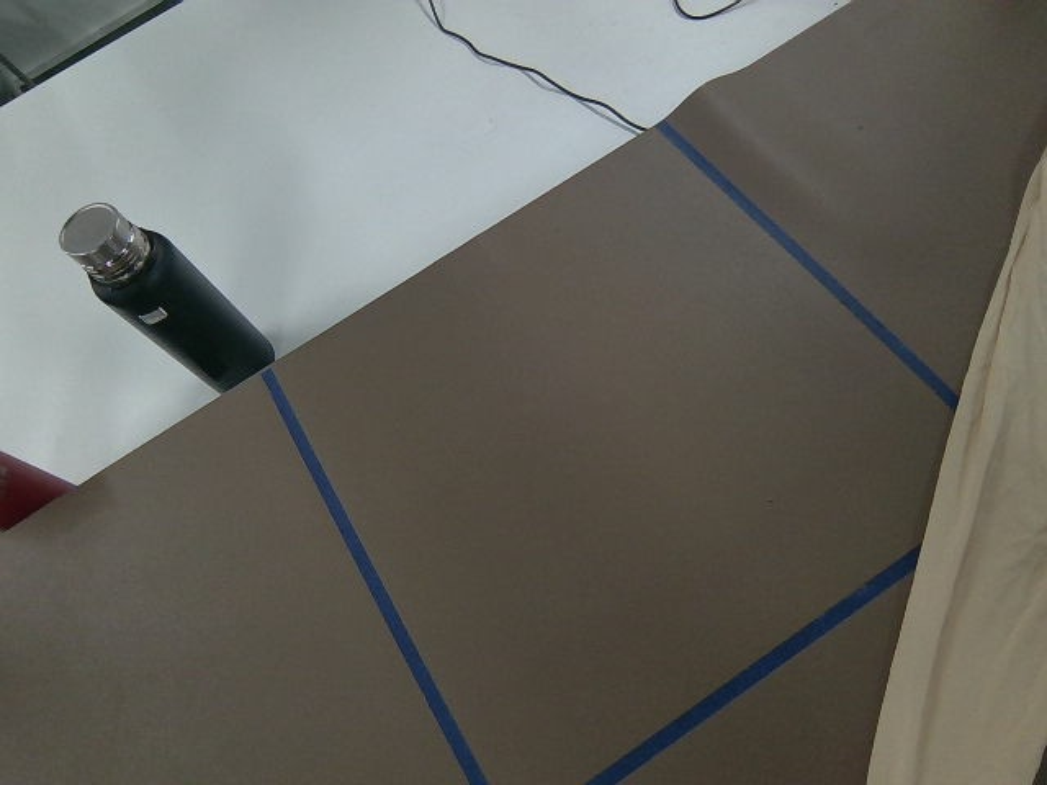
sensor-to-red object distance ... 64 centimetres
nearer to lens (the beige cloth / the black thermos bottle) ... the beige cloth
